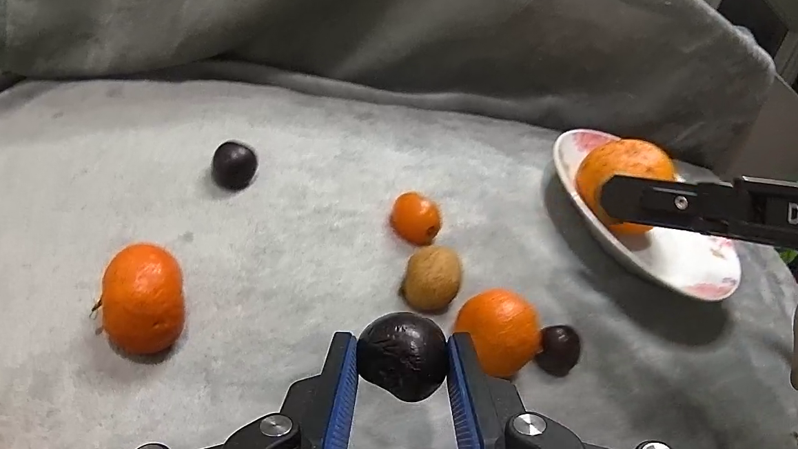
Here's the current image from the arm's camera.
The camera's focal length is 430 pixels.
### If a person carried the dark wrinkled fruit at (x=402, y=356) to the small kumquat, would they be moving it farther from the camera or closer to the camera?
farther

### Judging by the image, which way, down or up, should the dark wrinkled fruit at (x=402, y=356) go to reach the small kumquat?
up

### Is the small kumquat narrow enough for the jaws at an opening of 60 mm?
yep

